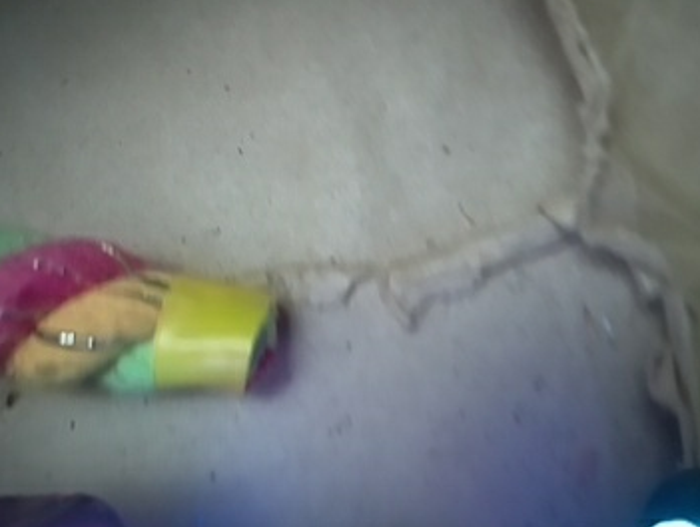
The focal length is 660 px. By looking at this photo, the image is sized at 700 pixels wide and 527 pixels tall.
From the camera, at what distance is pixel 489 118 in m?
0.080

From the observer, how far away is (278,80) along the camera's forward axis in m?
0.084

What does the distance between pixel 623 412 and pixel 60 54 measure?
85 millimetres

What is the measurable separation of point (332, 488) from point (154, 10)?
0.065 m

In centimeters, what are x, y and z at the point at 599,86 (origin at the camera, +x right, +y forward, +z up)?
(2.7, 7.0, 1.9)

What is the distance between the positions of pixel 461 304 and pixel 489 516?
0.025m

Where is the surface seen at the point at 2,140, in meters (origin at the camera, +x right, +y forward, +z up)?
(-0.047, 0.088, 0.017)

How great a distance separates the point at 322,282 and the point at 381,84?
2.6cm

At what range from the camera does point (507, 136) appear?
0.261 ft

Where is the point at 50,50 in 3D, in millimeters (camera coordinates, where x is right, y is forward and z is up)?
(-40, 89, 29)

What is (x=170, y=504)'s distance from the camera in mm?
80

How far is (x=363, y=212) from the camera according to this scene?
81mm

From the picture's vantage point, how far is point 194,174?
8.5 centimetres

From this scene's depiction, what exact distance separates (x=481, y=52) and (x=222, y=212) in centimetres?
3.8

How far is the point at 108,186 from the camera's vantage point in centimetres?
8.6

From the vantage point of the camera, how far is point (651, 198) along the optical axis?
0.233ft

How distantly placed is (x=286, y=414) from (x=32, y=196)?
4.4 centimetres

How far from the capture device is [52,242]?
7.1 cm
